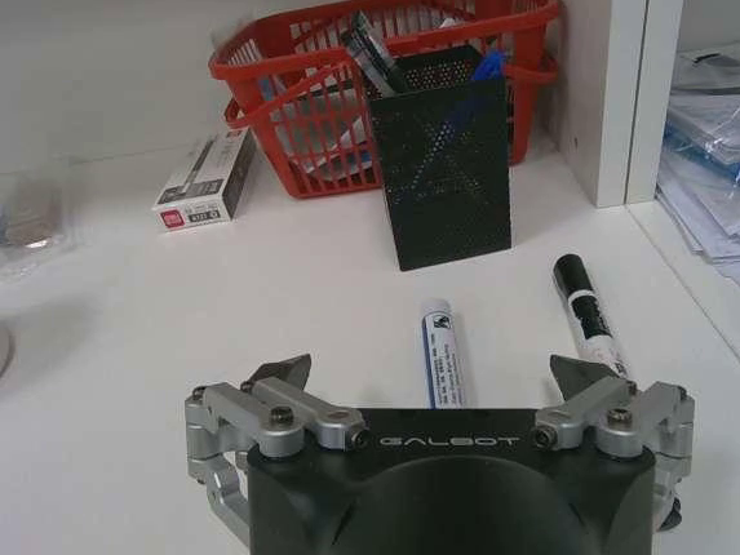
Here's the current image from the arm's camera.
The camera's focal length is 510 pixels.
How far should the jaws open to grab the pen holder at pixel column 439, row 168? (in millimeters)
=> 71 mm
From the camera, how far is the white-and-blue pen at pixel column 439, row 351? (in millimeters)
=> 238 mm
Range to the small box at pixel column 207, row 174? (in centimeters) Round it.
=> 42 cm
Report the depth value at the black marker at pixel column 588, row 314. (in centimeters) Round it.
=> 25 cm
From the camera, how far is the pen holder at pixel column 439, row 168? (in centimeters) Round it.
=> 28 cm
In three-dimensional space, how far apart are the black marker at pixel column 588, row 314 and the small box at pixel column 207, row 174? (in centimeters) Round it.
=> 33 cm
